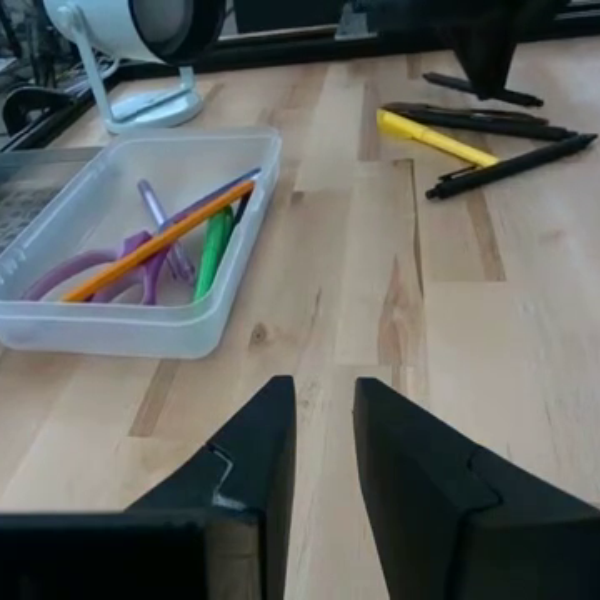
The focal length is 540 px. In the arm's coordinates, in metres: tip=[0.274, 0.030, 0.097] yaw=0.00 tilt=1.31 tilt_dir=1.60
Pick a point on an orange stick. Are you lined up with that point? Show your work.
Orange stick: pixel (154, 249)
Spot straight below the gripper: below the image
Offset right in the image: about -0.087 m
Offset up in the image: about 0.194 m
Image right, in the arm's axes = (cos(yaw), sin(yaw)) = (cos(0.00), sin(0.00)) = (1.000, 0.000)
Image up, in the arm's axes = (-sin(yaw), cos(yaw)) = (0.000, 1.000)
Move = offset right * image right + offset up * image up = -0.087 * (1.000, 0.000) + 0.194 * (0.000, 1.000) = (-0.087, 0.194) m
Goal = tip + move = (0.274, 0.030) + (-0.087, 0.194) = (0.187, 0.224) m
Distance to move = sqrt((-0.087)^2 + 0.194^2) = 0.213 m
Lined up (within 0.02 m)? 0.213 >= 0.02, so no
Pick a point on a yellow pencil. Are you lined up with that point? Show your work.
Yellow pencil: pixel (437, 140)
Spot straight below the gripper: below the image
Offset right in the image: about 0.107 m
Offset up in the image: about 0.331 m
Image right, in the arm's axes = (cos(yaw), sin(yaw)) = (cos(0.00), sin(0.00)) = (1.000, 0.000)
Image up, in the arm's axes = (-sin(yaw), cos(yaw)) = (0.000, 1.000)
Move = offset right * image right + offset up * image up = 0.107 * (1.000, 0.000) + 0.331 * (0.000, 1.000) = (0.107, 0.331) m
Goal = tip + move = (0.274, 0.030) + (0.107, 0.331) = (0.381, 0.361) m
Distance to move = sqrt(0.107^2 + 0.331^2) = 0.348 m
Lined up (within 0.02 m)? 0.348 >= 0.02, so no
